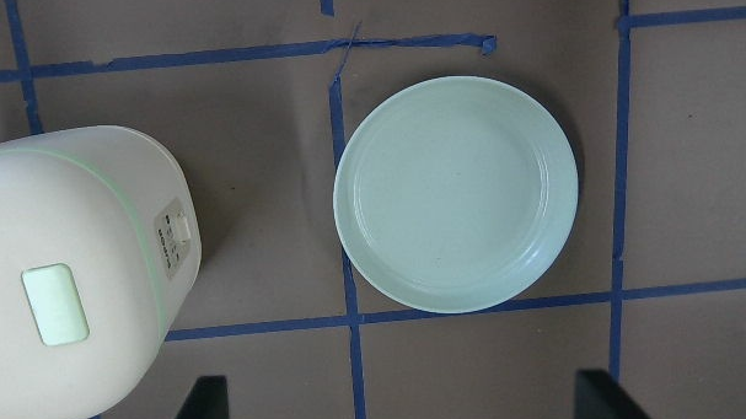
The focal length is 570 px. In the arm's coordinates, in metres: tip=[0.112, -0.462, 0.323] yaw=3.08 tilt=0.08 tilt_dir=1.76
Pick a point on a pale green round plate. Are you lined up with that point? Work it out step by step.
Pale green round plate: at (455, 188)
Going straight down, the gripper lands at: (363, 186)
Gap right in the picture ≈ 0.077 m
Gap up in the picture ≈ -0.004 m
Picture right, in the arm's axes = (cos(yaw), sin(yaw)) = (cos(3.08), sin(3.08)) = (-0.998, 0.062)
Picture up, in the arm's axes = (-sin(yaw), cos(yaw)) = (-0.062, -0.998)
Move = gap right · picture right + gap up · picture up = 0.077 · (-0.998, 0.062) + (-0.004) · (-0.062, -0.998) = (-0.077, 0.009) m
Target = tip + move = (0.112, -0.462) + (-0.077, 0.009) = (0.035, -0.453) m
Distance to move = √((-0.077)² + 0.009²) = 0.078 m
Lined up (within 0.02 m)? 0.078 ≥ 0.02, so no
